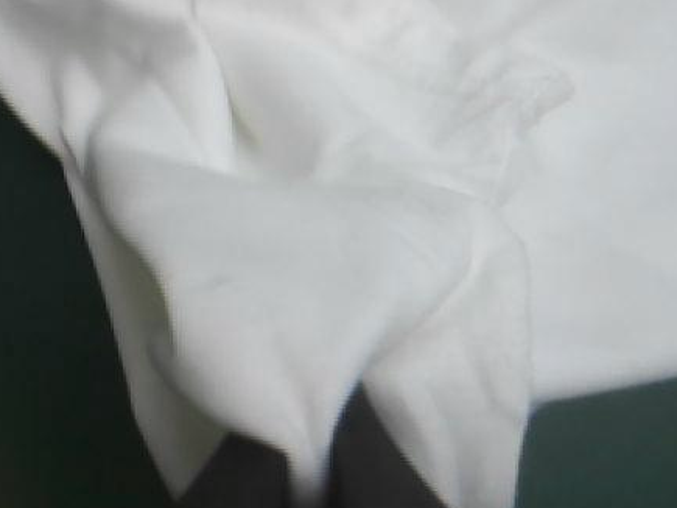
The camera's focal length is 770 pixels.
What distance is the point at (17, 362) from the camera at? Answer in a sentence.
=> The depth is 8.7 inches.
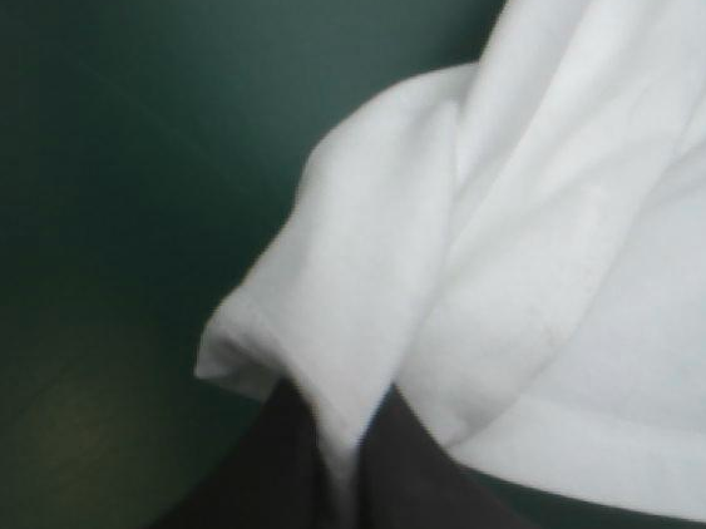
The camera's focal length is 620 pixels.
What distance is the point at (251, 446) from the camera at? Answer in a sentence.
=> The depth is 3.3 inches.
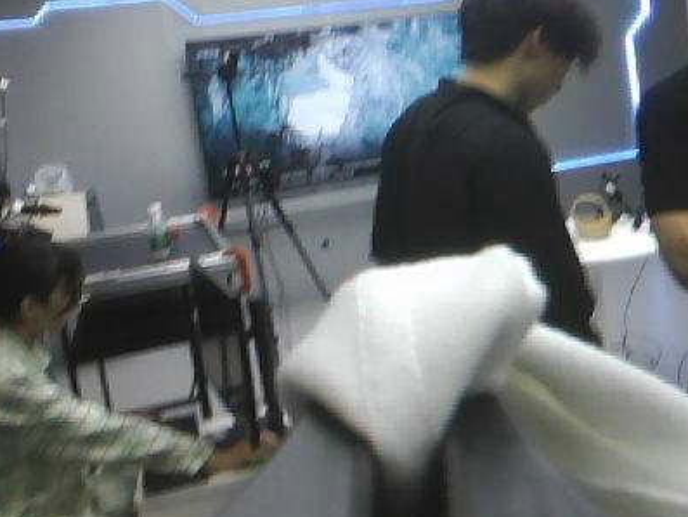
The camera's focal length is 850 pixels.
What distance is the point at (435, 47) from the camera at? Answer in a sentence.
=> The depth is 143.8 inches.
